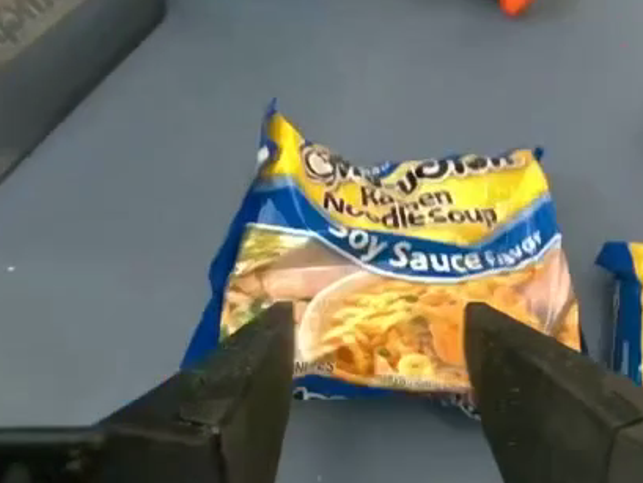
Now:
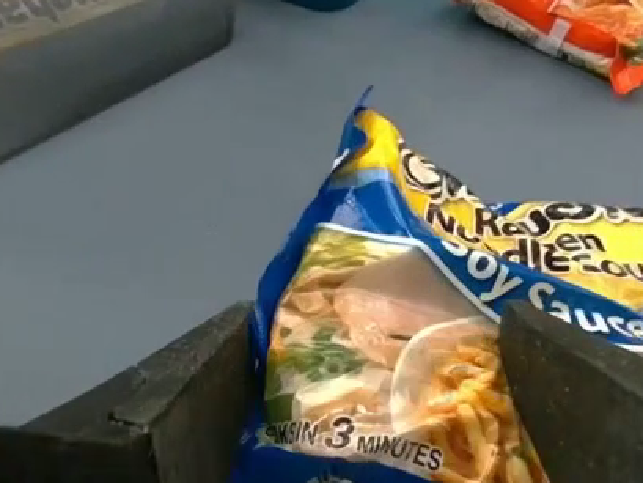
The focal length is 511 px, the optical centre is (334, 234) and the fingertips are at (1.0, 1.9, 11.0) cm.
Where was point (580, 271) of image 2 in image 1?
[432, 224]
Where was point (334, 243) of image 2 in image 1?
[259, 238]
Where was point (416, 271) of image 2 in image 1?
[314, 252]
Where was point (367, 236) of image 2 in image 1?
[281, 231]
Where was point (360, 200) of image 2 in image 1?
[275, 203]
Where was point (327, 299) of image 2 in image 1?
[259, 280]
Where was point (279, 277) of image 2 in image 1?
[224, 264]
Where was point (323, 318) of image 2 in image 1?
[256, 293]
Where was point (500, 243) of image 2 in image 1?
[379, 209]
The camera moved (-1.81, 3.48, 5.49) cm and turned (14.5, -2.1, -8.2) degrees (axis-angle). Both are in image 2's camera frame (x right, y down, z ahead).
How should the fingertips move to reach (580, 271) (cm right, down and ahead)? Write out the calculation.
Match in image 1: (432, 224)
Lens distortion: small
With the camera's turn undone = (432, 224) rotated by (-14.5, 2.1, 8.2) degrees = (446, 372)
Shift in x = 446 - 580 = -134 px
Pixels from centre = 446 - 334 = 112 px
Depth = (focal length * move right - pixels from centre * move ahead) / shift = (511 * (-1.81) - 112 * 5.49) / (-134) = (-924.91 - 614.88) / (-134) = -1539.79 / (-134) = 11.5 cm
Right of the camera = (x - centre x) * depth / focal length = (580 - 334) * 11.5 / 511 = 5.5 cm
Down from the camera = (y - centre y) * depth / focal length = (271 - 234) * 11.5 / 511 = 0.8 cm
From the fingertips = (right, down, depth) - fingertips = (5.5, 0.8, 11.5) - (1.0, 1.9, 11.0) = (4.5, -1.1, 0.5) cm
Between the fingers? maybe
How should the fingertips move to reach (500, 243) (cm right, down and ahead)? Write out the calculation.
Match in image 1: (379, 209)
Lens distortion: small
With the camera's turn undone = (379, 209) rotated by (-14.5, 2.1, 8.2) degrees = (393, 348)
Shift in x = 393 - 500 = -107 px
Pixels from centre = 393 - 334 = 59 px
Depth = (focal length * move right - pixels from centre * move ahead) / shift = (511 * (-1.81) - 59 * 5.49) / (-107) = (-924.91 - 323.91) / (-107) = -1248.82 / (-107) = 11.7 cm
Right of the camera = (x - centre x) * depth / focal length = (500 - 334) * 11.7 / 511 = 3.8 cm
Down from the camera = (y - centre y) * depth / focal length = (243 - 234) * 11.7 / 511 = 0.2 cm
From the fingertips = (right, down, depth) - fingertips = (3.8, 0.2, 11.7) - (1.0, 1.9, 11.0) = (2.8, -1.7, 0.7) cm
Between the fingers? maybe
